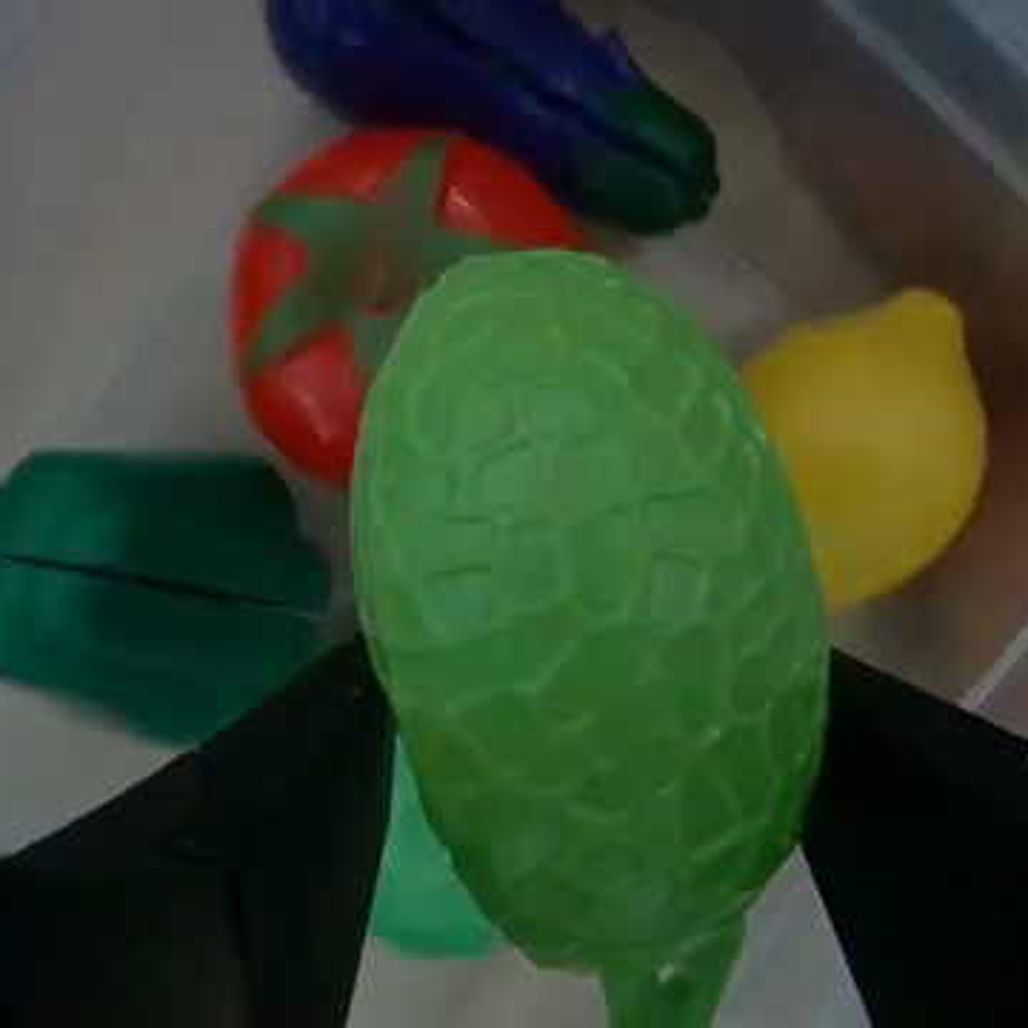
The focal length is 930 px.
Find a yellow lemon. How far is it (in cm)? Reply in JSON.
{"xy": [878, 429], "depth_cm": 13.5}
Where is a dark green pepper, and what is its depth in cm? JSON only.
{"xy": [124, 583], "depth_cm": 12.0}
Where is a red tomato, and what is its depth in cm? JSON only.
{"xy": [315, 272], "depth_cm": 11.9}
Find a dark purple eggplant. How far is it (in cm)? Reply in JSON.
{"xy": [492, 72], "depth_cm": 13.1}
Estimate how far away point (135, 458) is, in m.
0.12
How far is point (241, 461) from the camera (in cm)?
14.3
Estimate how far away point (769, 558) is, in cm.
7.6
